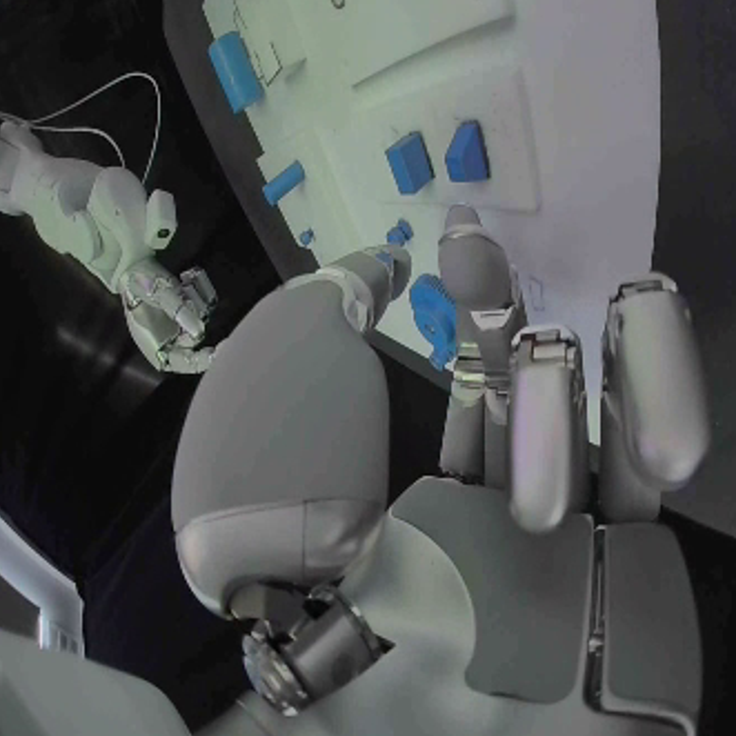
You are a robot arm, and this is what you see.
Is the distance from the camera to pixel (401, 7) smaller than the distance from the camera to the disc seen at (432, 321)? Yes
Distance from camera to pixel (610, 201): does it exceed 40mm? Yes
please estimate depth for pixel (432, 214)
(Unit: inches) About 6.9in
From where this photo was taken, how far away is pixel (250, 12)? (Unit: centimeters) About 15.1cm
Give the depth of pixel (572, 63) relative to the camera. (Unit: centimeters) About 6.6cm
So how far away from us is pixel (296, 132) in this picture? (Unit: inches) About 9.4in
